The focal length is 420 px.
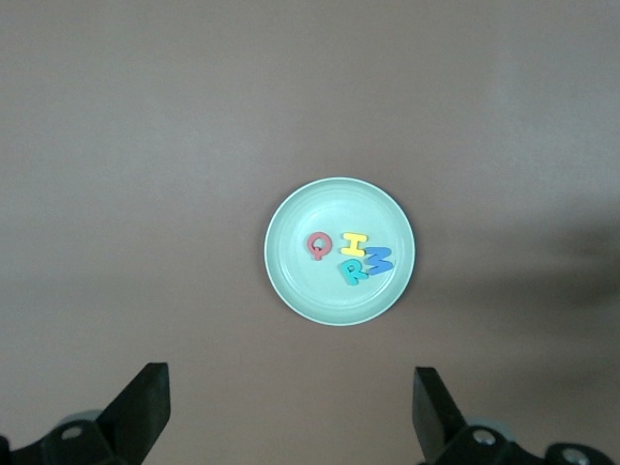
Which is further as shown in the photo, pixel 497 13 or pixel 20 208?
pixel 20 208

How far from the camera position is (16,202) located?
0.599 meters

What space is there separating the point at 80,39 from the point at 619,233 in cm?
78.2

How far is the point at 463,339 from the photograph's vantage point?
57.9 cm

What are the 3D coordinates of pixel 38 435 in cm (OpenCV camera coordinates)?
(-41.4, 31.0, 63.6)

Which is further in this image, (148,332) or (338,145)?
(148,332)

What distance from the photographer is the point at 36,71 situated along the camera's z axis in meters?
0.578

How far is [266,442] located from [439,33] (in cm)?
62.5

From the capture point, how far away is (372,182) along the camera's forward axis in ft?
1.852

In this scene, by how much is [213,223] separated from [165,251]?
0.081 meters

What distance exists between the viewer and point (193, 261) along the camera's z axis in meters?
0.593

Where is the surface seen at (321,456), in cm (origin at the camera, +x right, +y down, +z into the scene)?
(1.8, 33.3, 61.2)

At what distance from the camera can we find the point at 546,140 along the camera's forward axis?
54.4cm

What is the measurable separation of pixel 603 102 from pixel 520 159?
12.9 centimetres

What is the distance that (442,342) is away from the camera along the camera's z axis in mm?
581

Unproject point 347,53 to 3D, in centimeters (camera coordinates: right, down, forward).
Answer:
(5.0, -23.8, 54.9)

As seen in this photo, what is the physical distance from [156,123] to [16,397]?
1.529 feet

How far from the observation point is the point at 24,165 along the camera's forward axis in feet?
1.945

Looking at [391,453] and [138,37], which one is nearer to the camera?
[138,37]

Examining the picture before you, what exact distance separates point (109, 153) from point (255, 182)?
0.688ft

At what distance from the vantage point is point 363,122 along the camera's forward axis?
55.7 cm
